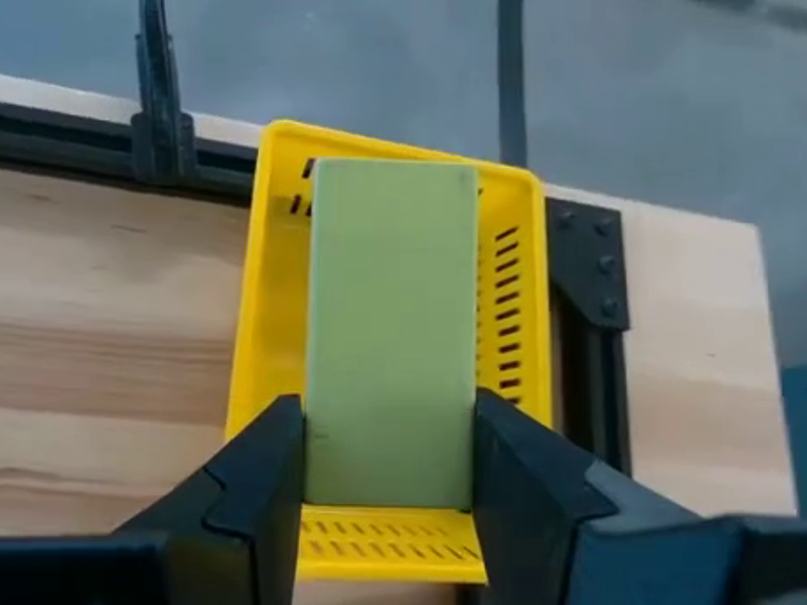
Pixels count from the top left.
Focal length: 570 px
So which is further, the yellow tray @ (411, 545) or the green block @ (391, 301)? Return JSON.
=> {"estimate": "yellow tray"}
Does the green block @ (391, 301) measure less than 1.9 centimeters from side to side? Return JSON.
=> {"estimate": false}
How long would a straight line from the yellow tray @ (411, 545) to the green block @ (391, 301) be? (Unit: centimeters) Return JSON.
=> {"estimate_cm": 12.6}
